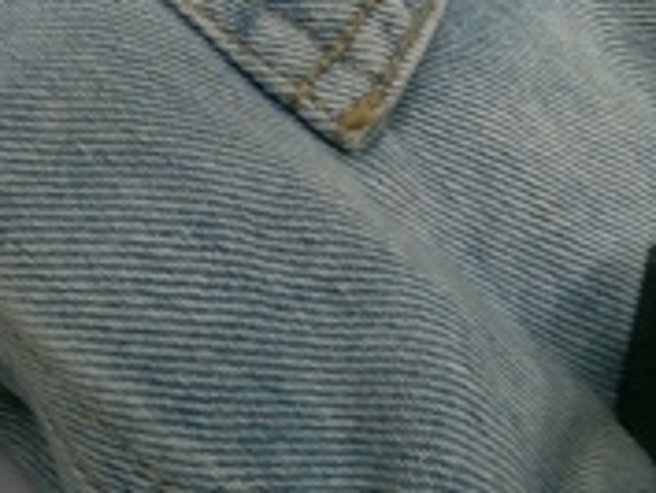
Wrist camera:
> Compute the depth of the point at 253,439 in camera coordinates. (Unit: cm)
Around 8.2 cm
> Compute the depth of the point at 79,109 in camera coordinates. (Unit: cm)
Around 8.7 cm
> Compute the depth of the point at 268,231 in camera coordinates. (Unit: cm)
Around 8.8 cm
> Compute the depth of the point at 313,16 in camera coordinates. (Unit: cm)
Around 10.5 cm
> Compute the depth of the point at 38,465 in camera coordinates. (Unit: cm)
Around 9.1 cm
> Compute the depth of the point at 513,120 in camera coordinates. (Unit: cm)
Around 11.6 cm
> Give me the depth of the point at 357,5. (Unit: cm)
Around 10.8 cm
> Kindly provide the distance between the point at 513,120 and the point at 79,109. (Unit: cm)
Around 6.0 cm
